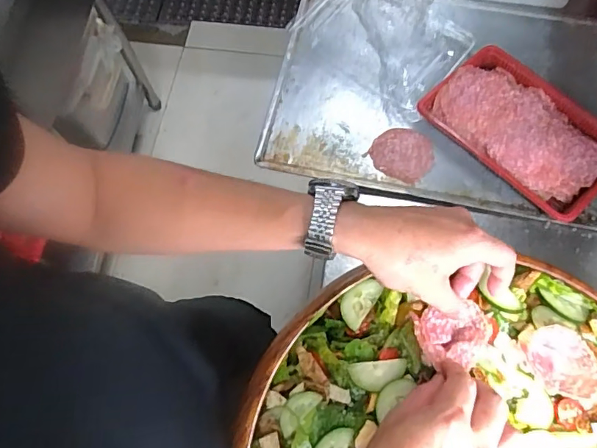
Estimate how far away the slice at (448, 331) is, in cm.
38.9
